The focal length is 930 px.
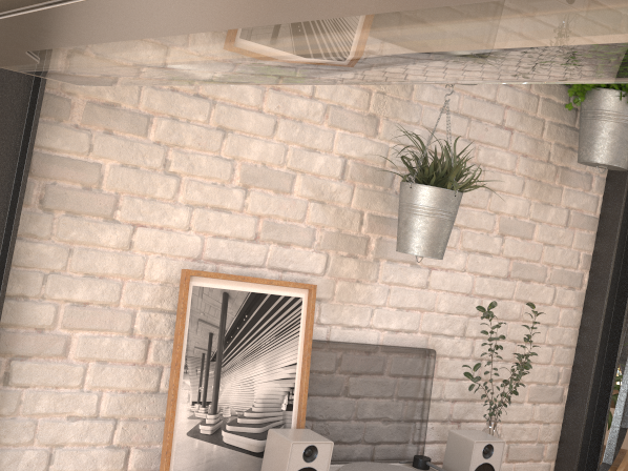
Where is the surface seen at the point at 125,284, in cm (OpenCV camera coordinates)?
(-48, 12, 243)

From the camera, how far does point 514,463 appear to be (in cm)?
329

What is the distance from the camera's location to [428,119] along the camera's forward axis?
289 cm

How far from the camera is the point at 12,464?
2.33 metres

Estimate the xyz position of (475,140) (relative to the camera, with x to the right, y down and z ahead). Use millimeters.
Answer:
(479, -283, 2733)

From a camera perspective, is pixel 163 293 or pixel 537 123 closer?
pixel 163 293

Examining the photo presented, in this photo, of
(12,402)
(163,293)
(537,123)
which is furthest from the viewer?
(537,123)

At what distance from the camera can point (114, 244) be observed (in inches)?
94.2

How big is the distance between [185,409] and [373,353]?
2.18 feet

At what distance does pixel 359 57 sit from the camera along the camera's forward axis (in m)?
0.40

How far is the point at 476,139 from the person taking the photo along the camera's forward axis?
3001 millimetres

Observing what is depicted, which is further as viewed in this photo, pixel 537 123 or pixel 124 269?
pixel 537 123

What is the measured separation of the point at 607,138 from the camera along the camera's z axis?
3003 millimetres

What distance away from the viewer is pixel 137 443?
2.50m

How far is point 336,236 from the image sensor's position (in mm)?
2753

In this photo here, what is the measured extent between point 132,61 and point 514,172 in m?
2.65

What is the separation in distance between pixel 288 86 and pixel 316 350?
771 mm

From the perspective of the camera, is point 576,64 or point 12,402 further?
point 12,402

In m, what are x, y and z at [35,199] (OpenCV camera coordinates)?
(-0.66, -0.09, 2.28)

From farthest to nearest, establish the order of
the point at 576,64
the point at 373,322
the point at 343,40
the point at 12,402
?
1. the point at 373,322
2. the point at 12,402
3. the point at 343,40
4. the point at 576,64

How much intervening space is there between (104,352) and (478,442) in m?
1.14

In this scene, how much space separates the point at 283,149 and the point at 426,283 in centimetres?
69

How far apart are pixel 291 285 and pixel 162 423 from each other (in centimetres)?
50
